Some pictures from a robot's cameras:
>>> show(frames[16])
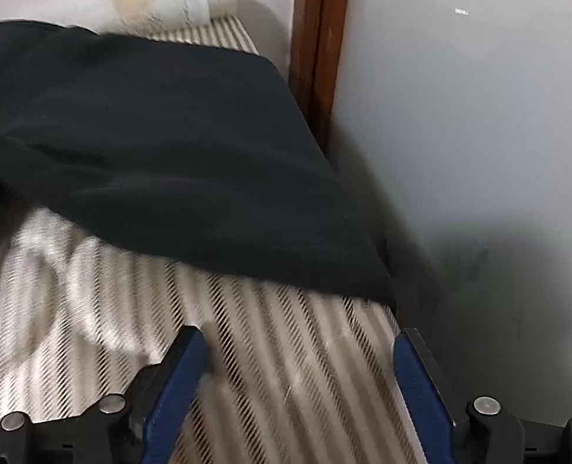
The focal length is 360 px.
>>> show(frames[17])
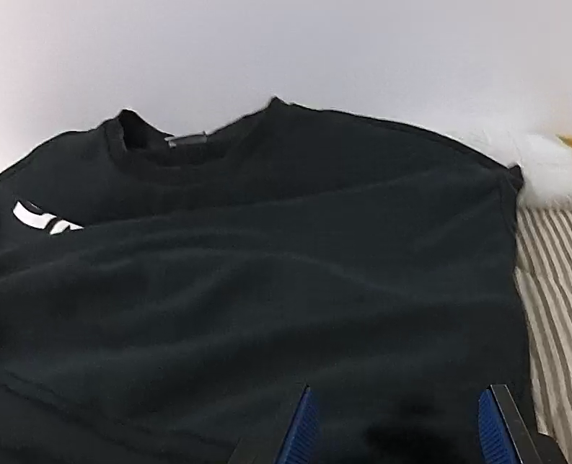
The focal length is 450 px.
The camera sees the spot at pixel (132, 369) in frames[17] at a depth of 8.0 inches.
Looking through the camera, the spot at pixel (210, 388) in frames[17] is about 7.4 inches away.
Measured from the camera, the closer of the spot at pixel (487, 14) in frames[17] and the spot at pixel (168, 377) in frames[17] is the spot at pixel (168, 377) in frames[17].
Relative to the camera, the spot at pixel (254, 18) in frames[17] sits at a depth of 13.6 inches.
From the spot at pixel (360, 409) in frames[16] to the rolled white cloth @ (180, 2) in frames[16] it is 14.3 inches.
